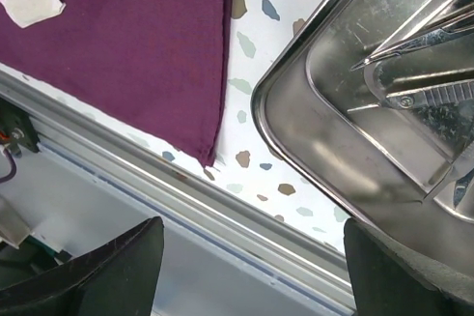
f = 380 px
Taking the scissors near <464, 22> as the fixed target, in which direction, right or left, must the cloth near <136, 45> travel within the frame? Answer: Right
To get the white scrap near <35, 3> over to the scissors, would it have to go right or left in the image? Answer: Right
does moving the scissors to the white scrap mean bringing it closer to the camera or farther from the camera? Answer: Farther
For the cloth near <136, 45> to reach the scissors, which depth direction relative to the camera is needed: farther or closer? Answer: Closer
